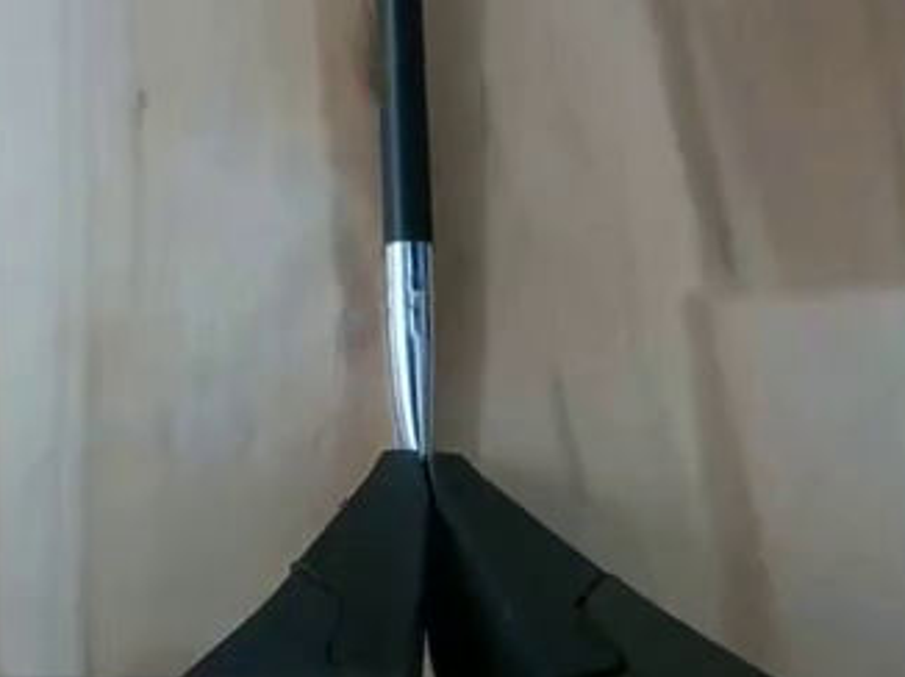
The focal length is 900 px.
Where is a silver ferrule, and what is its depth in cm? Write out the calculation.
Location: (406, 256)
Opposite edges: (408, 242), (408, 450)
Span in the image = 450 - 242 = 208 px
True span ~ 2.4 cm
Depth = focal length * true span / span in the image = 900 * 2.4 / 208 = 10.4 cm
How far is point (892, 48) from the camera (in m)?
0.117
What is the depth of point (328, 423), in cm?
10.4
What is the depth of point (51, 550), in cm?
10.1
